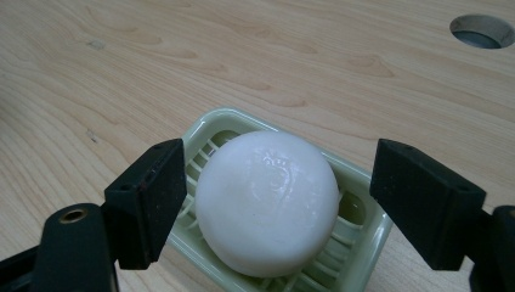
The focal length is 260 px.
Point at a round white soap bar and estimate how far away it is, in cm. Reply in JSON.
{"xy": [267, 195], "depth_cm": 11.1}
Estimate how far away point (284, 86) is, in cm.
21.6
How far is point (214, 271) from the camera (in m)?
0.116
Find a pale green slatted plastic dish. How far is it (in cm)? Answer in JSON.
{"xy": [338, 271], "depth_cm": 12.0}
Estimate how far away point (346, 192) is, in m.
0.142
